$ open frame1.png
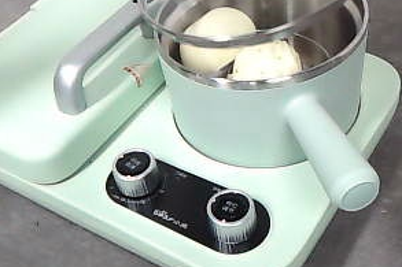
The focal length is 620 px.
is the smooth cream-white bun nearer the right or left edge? Right.
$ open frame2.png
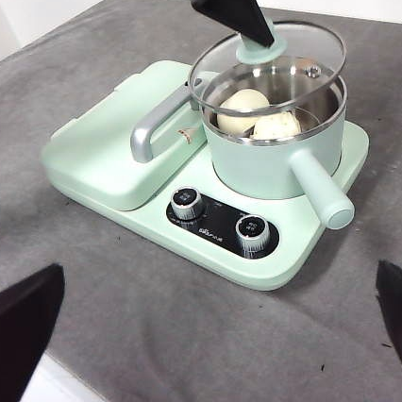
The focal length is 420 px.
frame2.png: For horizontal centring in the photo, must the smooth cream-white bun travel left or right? Left.
